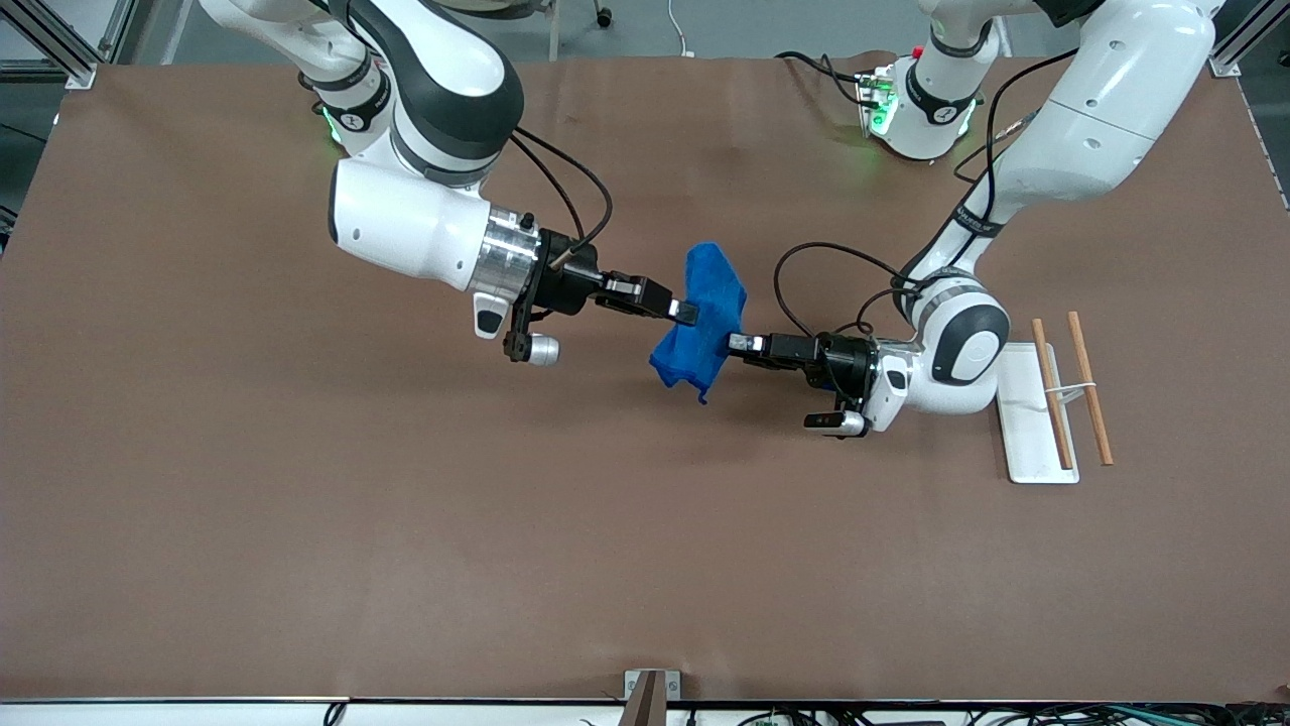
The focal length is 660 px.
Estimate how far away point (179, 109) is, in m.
1.355
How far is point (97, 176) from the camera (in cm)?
130.4
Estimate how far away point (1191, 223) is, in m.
1.227
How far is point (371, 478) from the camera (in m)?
1.088
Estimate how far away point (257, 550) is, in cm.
104.6
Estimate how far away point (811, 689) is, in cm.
95.9
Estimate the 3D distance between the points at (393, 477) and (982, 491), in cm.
95.8
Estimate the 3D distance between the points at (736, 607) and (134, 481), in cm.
100.8
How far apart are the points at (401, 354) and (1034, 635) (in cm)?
111.0
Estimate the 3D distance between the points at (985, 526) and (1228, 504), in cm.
38.5
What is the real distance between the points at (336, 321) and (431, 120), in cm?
79.0
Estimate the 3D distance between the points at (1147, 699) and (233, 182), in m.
1.788
